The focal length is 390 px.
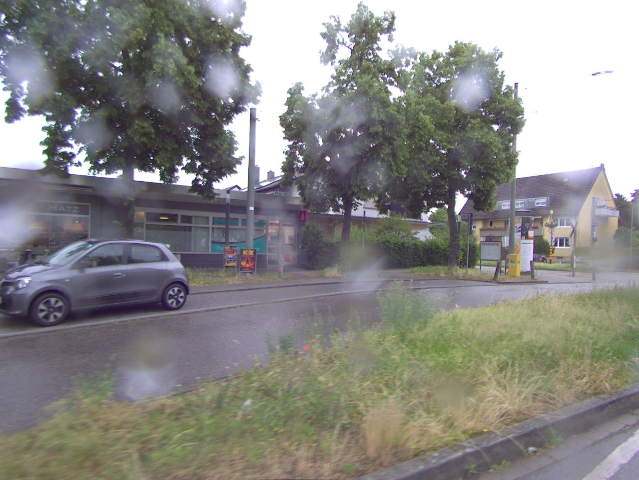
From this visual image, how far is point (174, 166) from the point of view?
16.0 metres

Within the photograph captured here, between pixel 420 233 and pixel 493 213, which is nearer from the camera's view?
pixel 420 233

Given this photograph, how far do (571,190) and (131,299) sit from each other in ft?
209

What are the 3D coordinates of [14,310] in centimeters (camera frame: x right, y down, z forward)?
(-526, 116, 649)

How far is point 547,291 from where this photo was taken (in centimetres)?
947

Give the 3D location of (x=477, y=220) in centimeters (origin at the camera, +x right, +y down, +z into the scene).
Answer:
(2615, -315, 6694)

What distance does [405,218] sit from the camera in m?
29.5

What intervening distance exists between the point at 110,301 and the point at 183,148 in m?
7.00

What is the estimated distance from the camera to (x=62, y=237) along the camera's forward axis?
16.8 m

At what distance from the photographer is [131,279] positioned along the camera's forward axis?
26.2 ft

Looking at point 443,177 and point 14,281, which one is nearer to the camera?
point 14,281

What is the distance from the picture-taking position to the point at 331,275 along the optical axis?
16654mm

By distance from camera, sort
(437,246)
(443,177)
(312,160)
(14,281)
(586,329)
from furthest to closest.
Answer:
1. (437,246)
2. (443,177)
3. (312,160)
4. (14,281)
5. (586,329)

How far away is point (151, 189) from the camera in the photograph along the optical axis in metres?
17.7

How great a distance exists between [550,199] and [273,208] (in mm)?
50834

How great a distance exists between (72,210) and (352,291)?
13294mm

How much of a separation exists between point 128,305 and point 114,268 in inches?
49.6

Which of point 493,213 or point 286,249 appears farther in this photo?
point 493,213

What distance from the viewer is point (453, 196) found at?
23068mm

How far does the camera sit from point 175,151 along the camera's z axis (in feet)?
43.4

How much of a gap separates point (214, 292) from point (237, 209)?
35.6 feet

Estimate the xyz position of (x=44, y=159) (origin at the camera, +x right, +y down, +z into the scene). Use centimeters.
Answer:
(-965, -273, 1332)

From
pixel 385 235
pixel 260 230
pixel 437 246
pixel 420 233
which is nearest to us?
pixel 260 230
